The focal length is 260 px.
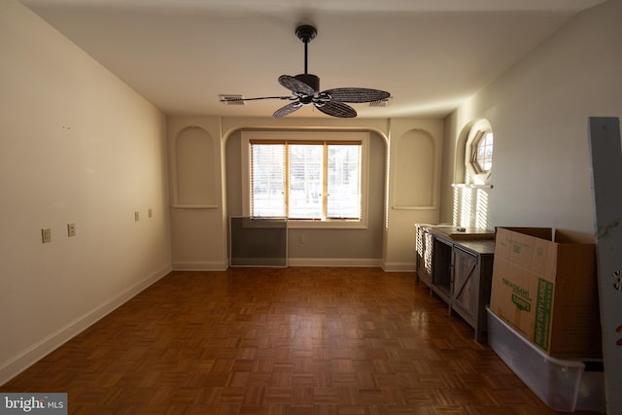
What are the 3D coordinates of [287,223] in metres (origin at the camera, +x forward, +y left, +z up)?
(4.54, 0.42, -0.27)

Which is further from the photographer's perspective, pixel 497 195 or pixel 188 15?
pixel 497 195

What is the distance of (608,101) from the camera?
5.51 ft

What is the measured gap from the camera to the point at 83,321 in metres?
2.50

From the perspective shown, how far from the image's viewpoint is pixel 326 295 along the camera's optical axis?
335 centimetres

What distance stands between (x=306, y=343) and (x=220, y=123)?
3475 mm

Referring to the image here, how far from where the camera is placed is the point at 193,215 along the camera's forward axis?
4.34 meters

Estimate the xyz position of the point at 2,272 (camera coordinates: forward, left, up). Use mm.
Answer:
(1795, 2130, -450)

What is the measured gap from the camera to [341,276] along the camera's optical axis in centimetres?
411

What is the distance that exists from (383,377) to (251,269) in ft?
9.74

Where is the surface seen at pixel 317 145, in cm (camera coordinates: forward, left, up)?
(447, -11, 107)

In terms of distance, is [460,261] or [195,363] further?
[460,261]

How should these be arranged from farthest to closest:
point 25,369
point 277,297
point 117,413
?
1. point 277,297
2. point 25,369
3. point 117,413

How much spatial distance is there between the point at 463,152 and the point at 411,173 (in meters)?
0.83

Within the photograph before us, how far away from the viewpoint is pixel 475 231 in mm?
2965

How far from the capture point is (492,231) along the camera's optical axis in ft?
9.42

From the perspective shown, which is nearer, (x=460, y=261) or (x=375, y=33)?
(x=375, y=33)

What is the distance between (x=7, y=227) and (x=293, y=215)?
10.9 feet

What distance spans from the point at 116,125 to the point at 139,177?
73cm

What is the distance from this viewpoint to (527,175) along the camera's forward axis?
2.38 meters

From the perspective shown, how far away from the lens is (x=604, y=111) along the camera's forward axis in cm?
170

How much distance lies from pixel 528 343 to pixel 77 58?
14.2 ft

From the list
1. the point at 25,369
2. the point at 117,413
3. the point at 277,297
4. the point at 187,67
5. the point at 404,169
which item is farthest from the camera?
the point at 404,169
